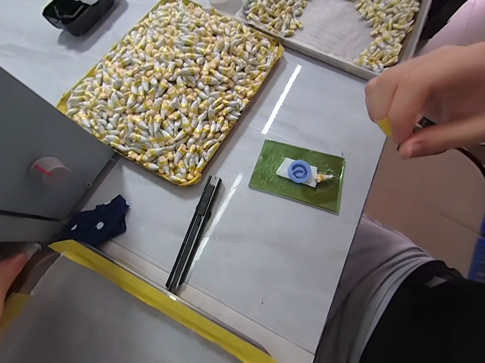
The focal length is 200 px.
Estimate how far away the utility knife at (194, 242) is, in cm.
22.1
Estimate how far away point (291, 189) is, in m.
0.24
